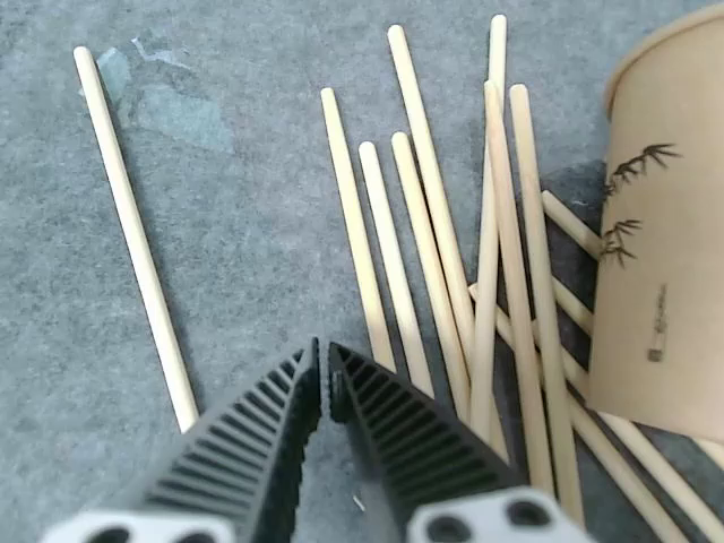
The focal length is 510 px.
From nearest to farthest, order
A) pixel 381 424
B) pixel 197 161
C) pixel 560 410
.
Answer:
pixel 381 424 → pixel 560 410 → pixel 197 161

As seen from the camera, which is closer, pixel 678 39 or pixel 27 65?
pixel 678 39

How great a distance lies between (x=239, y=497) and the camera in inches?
3.12

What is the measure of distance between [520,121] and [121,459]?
160mm

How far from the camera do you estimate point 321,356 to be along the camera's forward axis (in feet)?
0.50

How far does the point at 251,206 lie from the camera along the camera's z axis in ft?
0.54

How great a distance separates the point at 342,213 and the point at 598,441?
10.0 centimetres

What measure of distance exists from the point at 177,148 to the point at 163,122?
0.01 m

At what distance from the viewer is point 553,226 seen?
0.16 metres

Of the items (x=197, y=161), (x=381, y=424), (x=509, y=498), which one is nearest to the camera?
(x=509, y=498)

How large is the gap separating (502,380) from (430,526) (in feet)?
0.29

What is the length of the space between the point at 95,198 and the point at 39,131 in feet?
0.11

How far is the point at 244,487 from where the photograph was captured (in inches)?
3.20

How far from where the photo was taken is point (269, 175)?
0.17 m

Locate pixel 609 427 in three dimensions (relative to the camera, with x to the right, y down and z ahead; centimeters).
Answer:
(7.2, 4.4, 14.8)

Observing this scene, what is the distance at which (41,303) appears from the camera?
157 mm

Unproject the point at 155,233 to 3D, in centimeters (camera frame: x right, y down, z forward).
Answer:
(-6.5, -1.2, 16.2)

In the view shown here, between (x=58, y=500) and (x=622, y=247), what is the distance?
0.16 meters

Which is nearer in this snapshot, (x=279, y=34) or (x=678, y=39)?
(x=678, y=39)

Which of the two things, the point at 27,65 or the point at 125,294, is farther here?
the point at 27,65

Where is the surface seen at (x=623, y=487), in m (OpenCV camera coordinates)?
(0.073, 0.059, 0.141)

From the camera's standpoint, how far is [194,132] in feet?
0.56

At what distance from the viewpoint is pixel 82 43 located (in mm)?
181
